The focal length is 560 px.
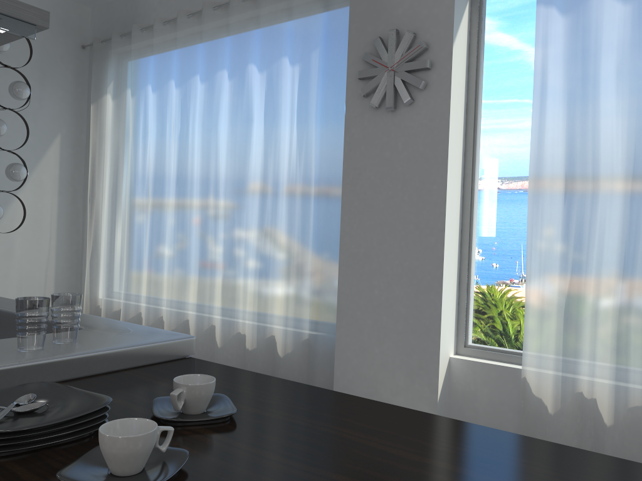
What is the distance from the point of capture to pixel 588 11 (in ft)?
9.67

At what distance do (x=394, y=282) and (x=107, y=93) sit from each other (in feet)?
12.2

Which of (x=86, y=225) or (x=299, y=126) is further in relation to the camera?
(x=86, y=225)

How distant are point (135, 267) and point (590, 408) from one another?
3905mm

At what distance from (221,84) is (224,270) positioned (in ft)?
5.05

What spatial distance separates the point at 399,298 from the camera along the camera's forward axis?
11.4ft

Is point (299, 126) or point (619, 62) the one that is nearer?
point (619, 62)

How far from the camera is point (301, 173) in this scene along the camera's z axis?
4.03m

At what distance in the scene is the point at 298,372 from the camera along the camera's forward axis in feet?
13.3

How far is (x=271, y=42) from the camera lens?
4221 millimetres

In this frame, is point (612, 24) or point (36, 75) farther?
point (36, 75)

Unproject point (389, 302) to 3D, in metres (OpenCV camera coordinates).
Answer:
(0.43, 0.39, 3.51)

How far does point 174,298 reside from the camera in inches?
189

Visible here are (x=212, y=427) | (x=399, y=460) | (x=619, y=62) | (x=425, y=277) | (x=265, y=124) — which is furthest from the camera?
(x=265, y=124)

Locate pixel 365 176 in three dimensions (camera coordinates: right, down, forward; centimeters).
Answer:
(29, -42, 363)

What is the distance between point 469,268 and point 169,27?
344cm

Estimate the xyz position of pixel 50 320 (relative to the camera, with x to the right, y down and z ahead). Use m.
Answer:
(-0.84, 0.25, 1.72)

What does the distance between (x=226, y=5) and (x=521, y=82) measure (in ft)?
8.37

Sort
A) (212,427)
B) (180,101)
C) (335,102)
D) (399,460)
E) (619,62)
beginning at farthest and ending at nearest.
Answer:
(180,101)
(335,102)
(619,62)
(212,427)
(399,460)

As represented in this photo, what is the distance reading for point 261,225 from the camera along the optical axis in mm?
4221

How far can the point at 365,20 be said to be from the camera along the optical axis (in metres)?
3.65

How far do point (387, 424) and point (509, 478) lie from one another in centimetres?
27

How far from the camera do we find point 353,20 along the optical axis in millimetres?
3713
